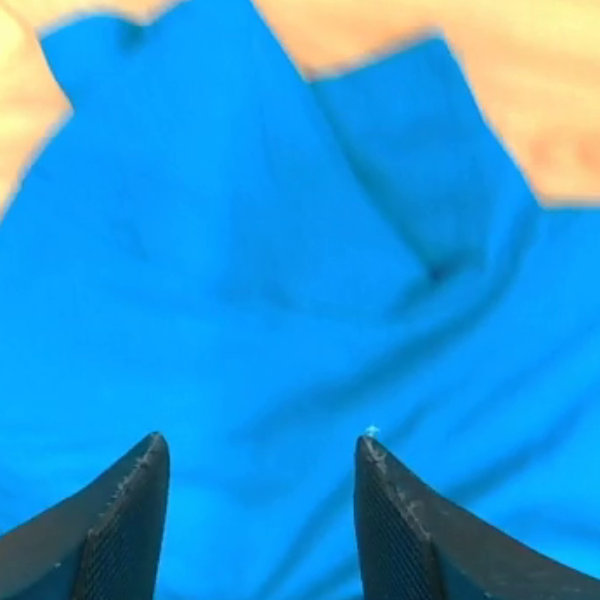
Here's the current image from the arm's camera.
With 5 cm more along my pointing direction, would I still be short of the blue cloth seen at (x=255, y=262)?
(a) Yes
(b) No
a
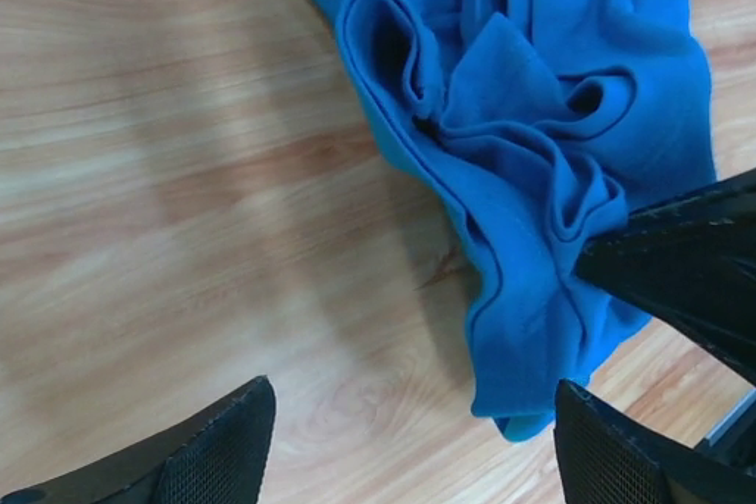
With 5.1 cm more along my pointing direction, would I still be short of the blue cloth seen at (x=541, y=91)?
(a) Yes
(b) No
a
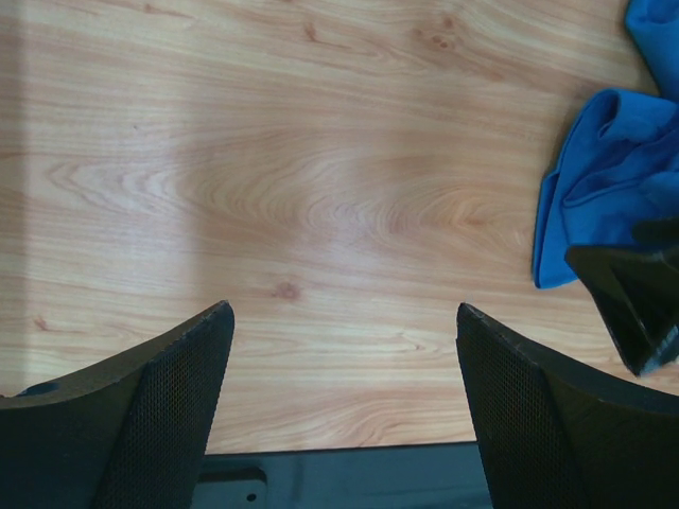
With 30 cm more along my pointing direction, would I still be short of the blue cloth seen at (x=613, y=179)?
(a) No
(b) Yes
a
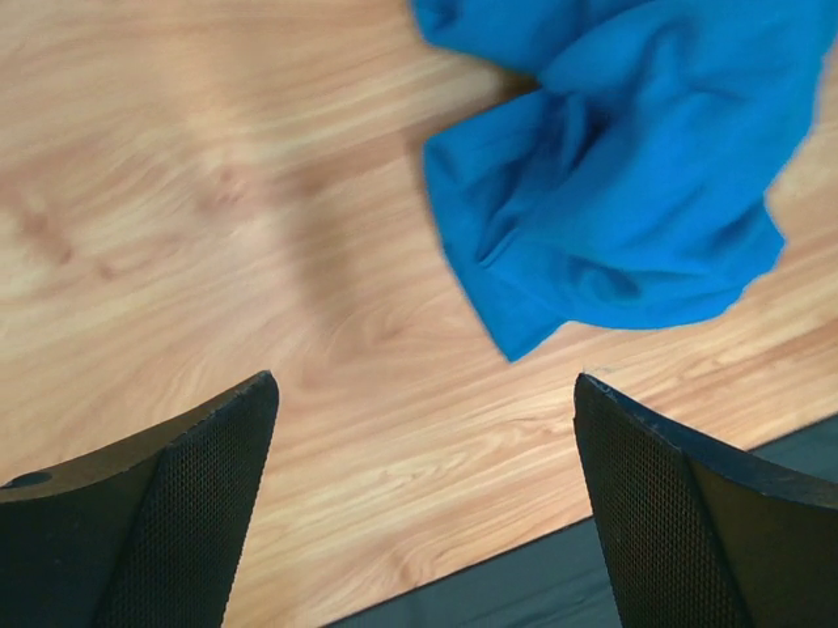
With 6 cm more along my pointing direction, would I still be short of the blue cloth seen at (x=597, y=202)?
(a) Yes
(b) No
a
